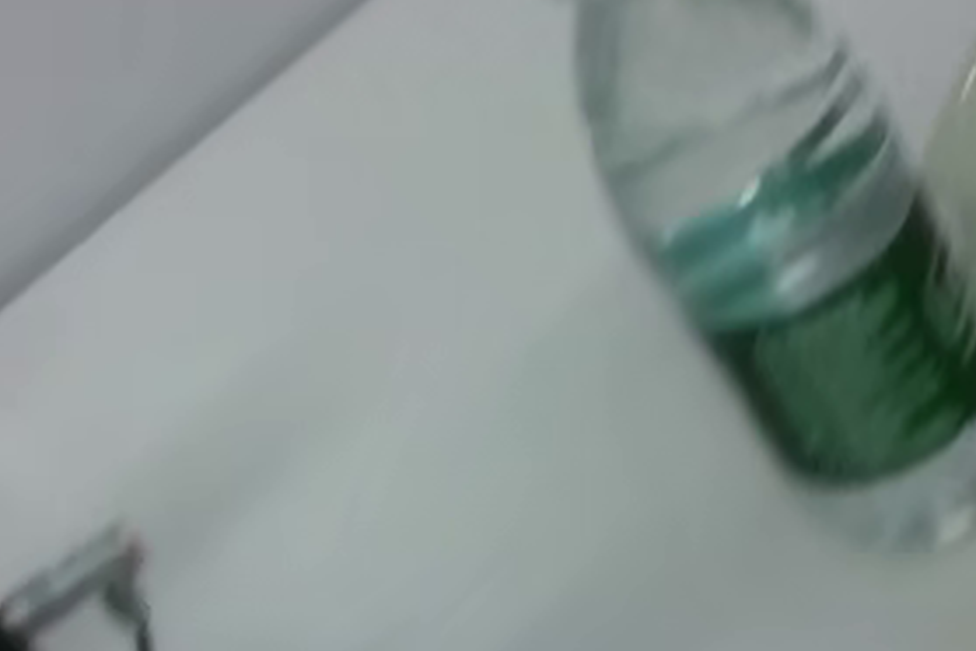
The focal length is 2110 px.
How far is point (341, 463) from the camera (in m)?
0.632
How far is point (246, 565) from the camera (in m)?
0.620
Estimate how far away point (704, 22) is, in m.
0.410
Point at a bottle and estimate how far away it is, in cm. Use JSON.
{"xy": [795, 253], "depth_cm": 42.8}
